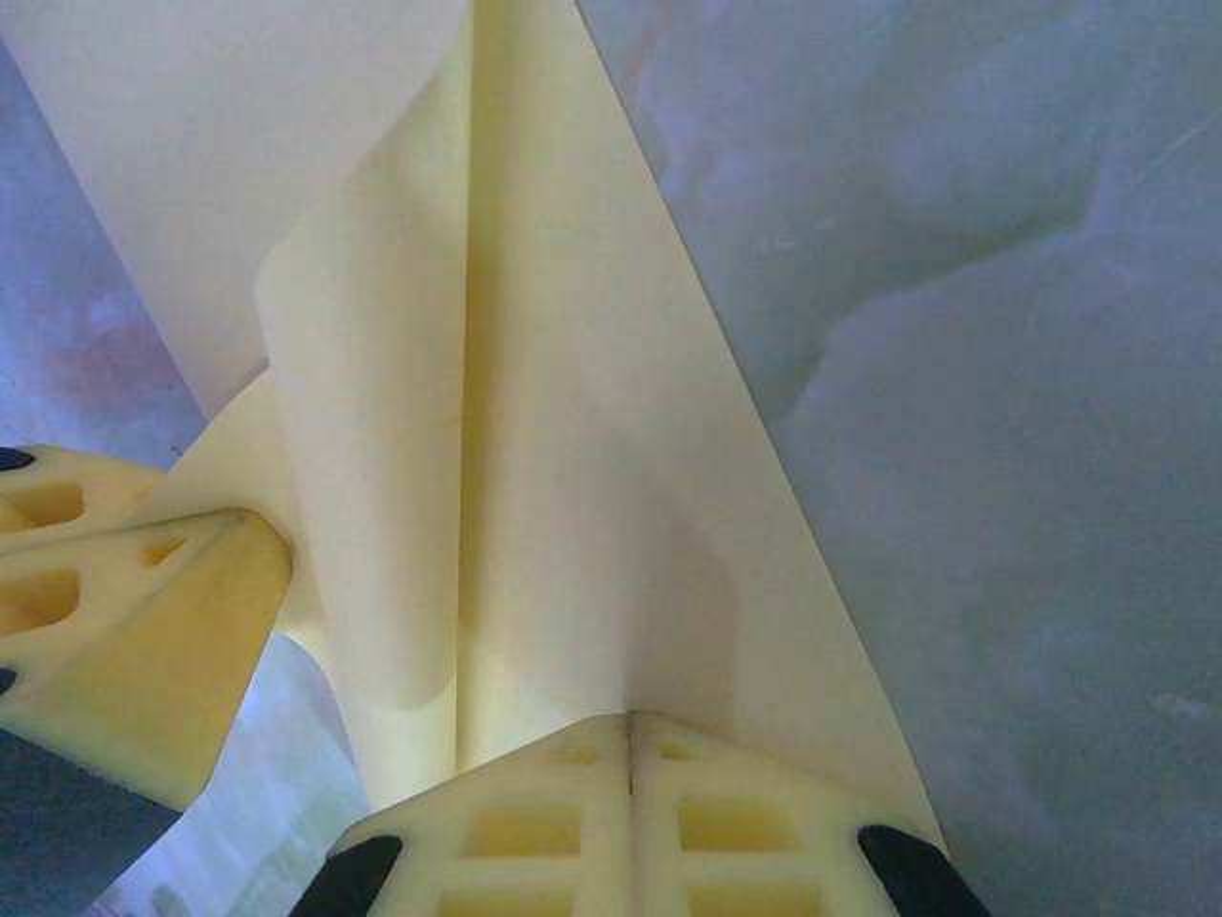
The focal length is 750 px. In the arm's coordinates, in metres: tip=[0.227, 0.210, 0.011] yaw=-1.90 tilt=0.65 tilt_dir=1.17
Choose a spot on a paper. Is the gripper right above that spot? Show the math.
Paper: at (634, 562)
Going straight down, the gripper lands at: (637, 743)
Offset right in the image ≈ 0.001 m
Offset up in the image ≈ 0.028 m
Image right, in the arm's axes = (cos(yaw), sin(yaw)) = (cos(-1.90), sin(-1.90)) = (-0.323, -0.946)
Image up, in the arm's axes = (-sin(yaw), cos(yaw)) = (0.946, -0.323)
Move = offset right × image right + offset up × image up = 0.001 × (-0.323, -0.946) + 0.028 × (0.946, -0.323) = (0.026, -0.010) m
Target = tip + move = (0.227, 0.210) + (0.026, -0.010) = (0.253, 0.200) m
Distance to move = √(0.026² + (-0.010)²) = 0.028 m
Lined up (within 0.02 m)? 0.028 ≥ 0.02, so no
